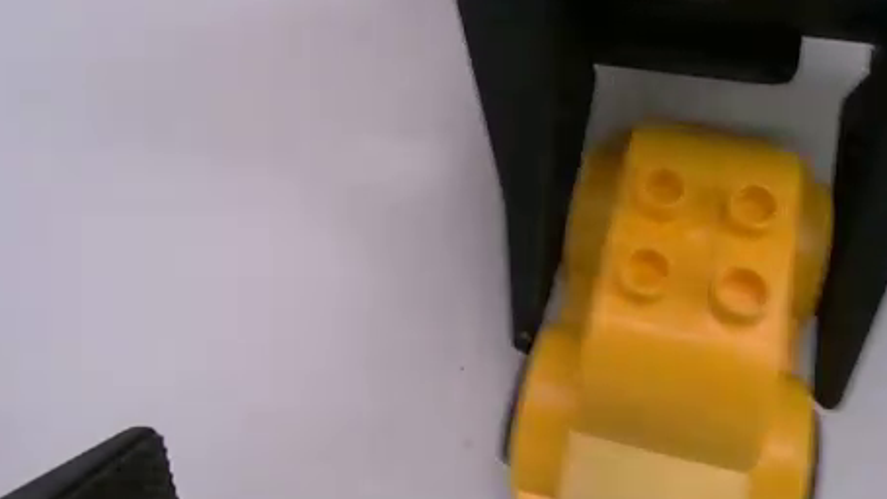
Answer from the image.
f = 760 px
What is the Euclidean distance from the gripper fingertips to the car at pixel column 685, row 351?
About 51 millimeters.
